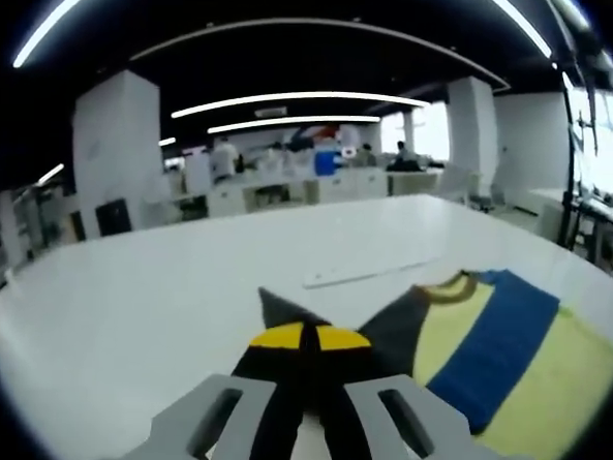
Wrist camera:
the surface at [206, 266] vs the surface at [411, 376] farther: The surface at [206, 266]
estimated 3D distance, the surface at [160, 155] to the surface at [411, 376]: 347.7 cm
depth at the surface at [160, 155]: 254.3 cm
the surface at [463, 308] depth: 24.3 cm
the surface at [206, 266] ↔ the surface at [463, 308] distance: 51.6 cm
